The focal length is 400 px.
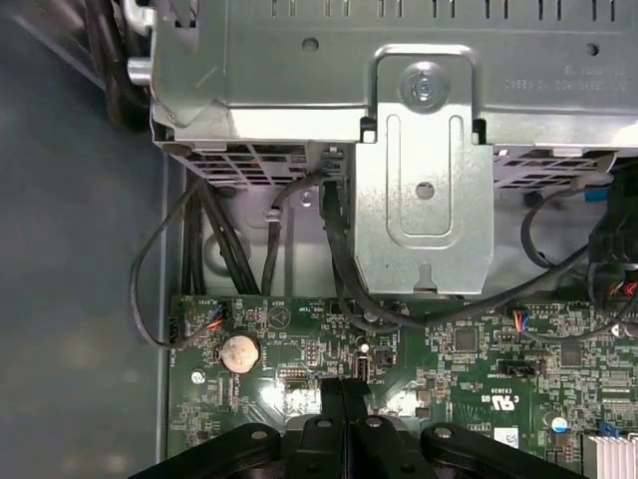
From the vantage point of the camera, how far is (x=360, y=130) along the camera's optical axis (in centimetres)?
14.0

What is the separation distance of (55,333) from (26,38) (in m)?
0.090

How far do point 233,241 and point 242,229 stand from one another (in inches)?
0.50

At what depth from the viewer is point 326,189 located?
0.519ft

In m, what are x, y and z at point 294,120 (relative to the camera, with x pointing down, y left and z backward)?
(-0.043, 0.008, -0.139)

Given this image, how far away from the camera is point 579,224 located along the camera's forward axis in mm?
232

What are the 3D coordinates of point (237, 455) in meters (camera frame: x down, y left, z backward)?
(0.053, 0.020, -0.098)

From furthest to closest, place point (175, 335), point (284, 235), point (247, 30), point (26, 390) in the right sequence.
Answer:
point (284, 235), point (175, 335), point (247, 30), point (26, 390)

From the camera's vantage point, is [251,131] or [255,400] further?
[255,400]

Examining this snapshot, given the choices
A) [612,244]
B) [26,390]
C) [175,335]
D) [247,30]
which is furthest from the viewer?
[175,335]

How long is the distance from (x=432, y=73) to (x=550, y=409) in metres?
0.189

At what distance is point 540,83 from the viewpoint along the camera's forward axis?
139mm

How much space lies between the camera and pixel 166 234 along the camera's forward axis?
0.708 ft

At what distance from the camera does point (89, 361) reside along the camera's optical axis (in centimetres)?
14.6

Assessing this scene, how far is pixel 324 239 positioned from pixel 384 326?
0.060m

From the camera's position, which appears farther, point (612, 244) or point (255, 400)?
point (255, 400)

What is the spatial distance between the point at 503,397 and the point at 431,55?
179 mm

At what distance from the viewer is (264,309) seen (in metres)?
0.218

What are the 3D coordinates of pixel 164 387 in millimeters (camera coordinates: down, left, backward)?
(79, 83, -215)

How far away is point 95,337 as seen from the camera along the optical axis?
5.88 inches

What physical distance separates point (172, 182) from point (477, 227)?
0.159 meters

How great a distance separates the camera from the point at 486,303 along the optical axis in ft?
0.680

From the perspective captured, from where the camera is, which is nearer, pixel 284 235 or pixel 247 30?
pixel 247 30
